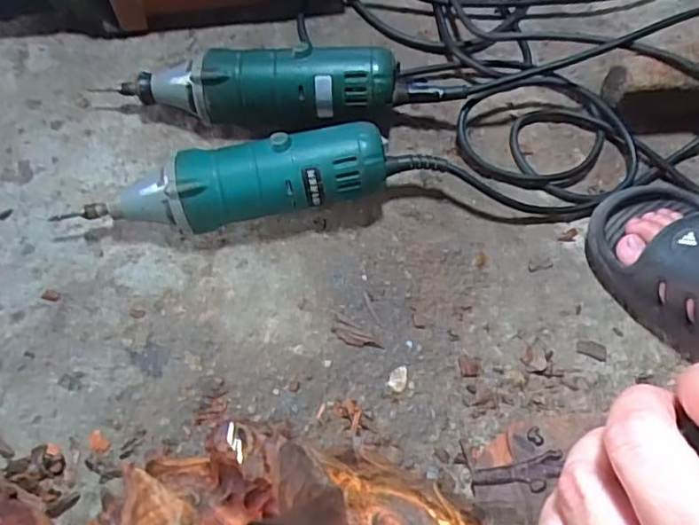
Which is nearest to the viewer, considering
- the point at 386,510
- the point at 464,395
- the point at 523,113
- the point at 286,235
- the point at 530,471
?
the point at 386,510

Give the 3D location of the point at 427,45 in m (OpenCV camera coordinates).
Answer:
(0.068, -0.189, 0.522)

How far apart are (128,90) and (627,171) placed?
398 millimetres

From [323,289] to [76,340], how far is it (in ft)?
0.56

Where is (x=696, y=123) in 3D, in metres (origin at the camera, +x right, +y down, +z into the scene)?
(0.283, -0.113, 0.486)

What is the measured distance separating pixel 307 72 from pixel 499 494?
31.2 centimetres

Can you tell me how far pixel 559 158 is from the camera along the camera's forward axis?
1.590ft

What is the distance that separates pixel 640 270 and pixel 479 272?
4.25 inches

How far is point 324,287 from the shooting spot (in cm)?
42.6

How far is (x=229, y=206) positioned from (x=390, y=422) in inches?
7.04

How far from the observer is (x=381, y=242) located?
441mm

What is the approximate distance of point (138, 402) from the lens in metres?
0.39

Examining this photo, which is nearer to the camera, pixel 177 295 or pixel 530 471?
pixel 530 471

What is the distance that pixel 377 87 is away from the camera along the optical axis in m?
0.43

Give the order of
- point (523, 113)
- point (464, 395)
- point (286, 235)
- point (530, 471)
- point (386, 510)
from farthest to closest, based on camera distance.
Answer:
1. point (523, 113)
2. point (286, 235)
3. point (464, 395)
4. point (530, 471)
5. point (386, 510)

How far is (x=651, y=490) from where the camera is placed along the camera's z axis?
0.470 ft

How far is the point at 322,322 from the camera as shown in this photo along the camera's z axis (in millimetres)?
414

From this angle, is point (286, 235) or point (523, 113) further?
point (523, 113)

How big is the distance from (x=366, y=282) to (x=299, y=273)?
49 mm

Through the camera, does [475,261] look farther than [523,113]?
No

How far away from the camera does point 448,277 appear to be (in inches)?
17.07

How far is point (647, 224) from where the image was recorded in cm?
42.4

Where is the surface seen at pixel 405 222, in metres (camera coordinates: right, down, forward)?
(0.042, -0.030, 0.450)
